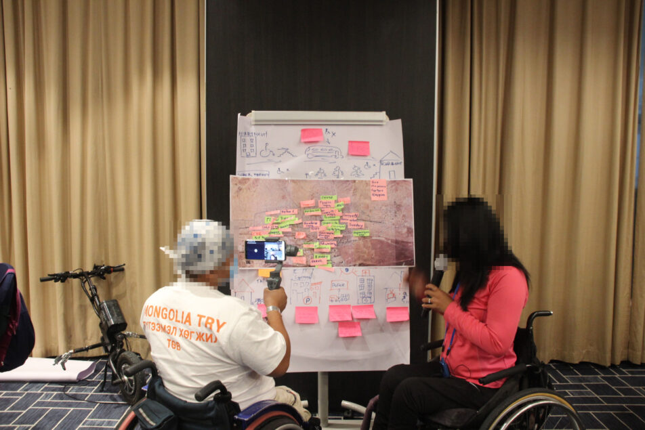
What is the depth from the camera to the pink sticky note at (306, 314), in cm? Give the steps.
Opposite edges: (294, 315), (318, 315)
True size across the view ≈ 11.7 cm
Size in pixels = 318 − 294 = 24 px
Focal length ≈ 380 px
Depth = focal length × true size ÷ size in pixels = 380 × 11.7 ÷ 24 = 185.2 cm
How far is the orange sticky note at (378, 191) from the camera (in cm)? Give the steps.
Opposite edges: (378, 179), (378, 200)
True size across the view ≈ 10.8 cm
Size in pixels = 200 − 179 = 21 px
Depth = focal length × true size ÷ size in pixels = 380 × 10.8 ÷ 21 = 195.4 cm
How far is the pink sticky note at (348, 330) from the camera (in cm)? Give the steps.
Opposite edges: (337, 329), (361, 330)
True size across the view ≈ 11.8 cm
Size in pixels = √((361 − 337)² + (330 − 329)²) = 24 px
Depth = focal length × true size ÷ size in pixels = 380 × 11.8 ÷ 24 = 186.8 cm
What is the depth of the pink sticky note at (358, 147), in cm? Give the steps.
Opposite edges: (347, 148), (369, 148)
True size across the view ≈ 11.0 cm
Size in pixels = 369 − 347 = 22 px
Depth = focal length × true size ÷ size in pixels = 380 × 11.0 ÷ 22 = 190.0 cm
